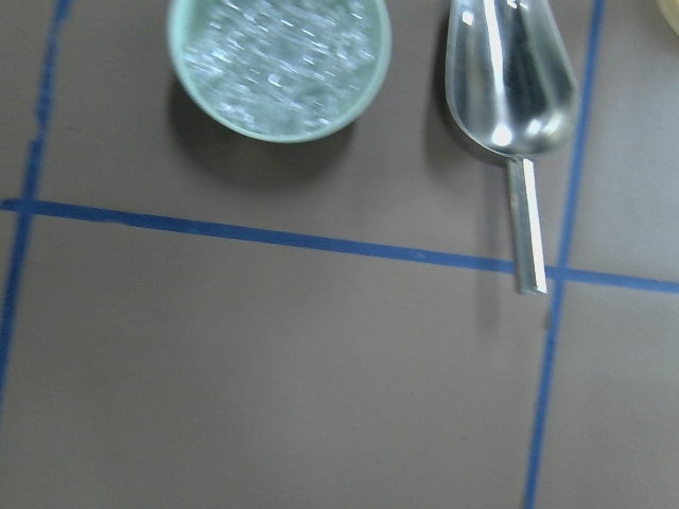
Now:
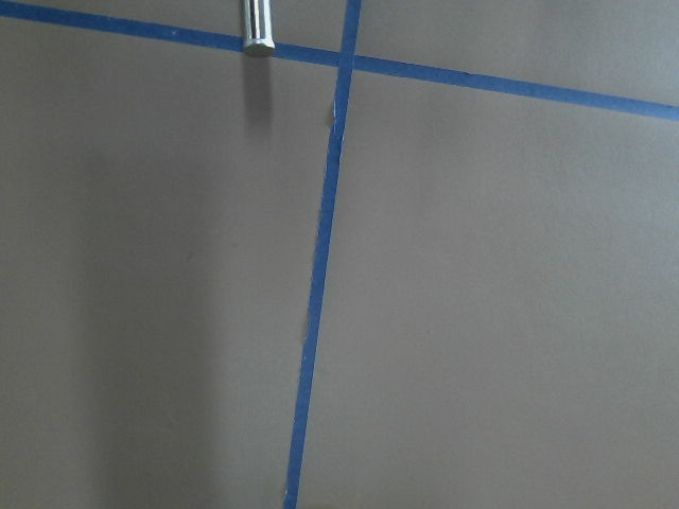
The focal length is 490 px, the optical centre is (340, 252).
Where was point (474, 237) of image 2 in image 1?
[660, 420]
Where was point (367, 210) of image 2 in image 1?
[575, 401]
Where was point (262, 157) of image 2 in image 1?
[490, 358]
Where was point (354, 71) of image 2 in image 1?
[567, 282]
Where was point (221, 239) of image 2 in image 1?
[454, 432]
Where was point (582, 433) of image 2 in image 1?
out of view
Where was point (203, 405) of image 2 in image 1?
out of view
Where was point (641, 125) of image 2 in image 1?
out of view
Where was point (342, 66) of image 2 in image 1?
[558, 278]
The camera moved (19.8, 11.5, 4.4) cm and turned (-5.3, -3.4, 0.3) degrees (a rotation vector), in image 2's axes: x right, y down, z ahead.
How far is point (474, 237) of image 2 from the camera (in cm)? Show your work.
In image 1: (660, 420)
Lens distortion: small
Corrected for the turn = (660, 420) rotated by (5.3, 3.4, -0.3) degrees = (694, 375)
Disparity in x = 694 - 474 = 220 px
Pixels from centre = 694 - 340 = 354 px
Depth = (focal length · move right - pixels from centre · move ahead) / disparity = (490 · 19.8 - 354 · 4.4) / 220 = (9702 - 1557.6) / 220 = 8144.4 / 220 = 37.0 cm
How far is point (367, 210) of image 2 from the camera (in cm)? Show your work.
In image 1: (575, 401)
Lens distortion: small
Corrected for the turn = (575, 401) rotated by (5.3, 3.4, -0.3) degrees = (606, 355)
Disparity in x = 606 - 367 = 239 px
Pixels from centre = 606 - 340 = 266 px
Depth = (focal length · move right - pixels from centre · move ahead) / disparity = (490 · 19.8 - 266 · 4.4) / 239 = (9702 - 1170.4) / 239 = 8531.6 / 239 = 35.7 cm
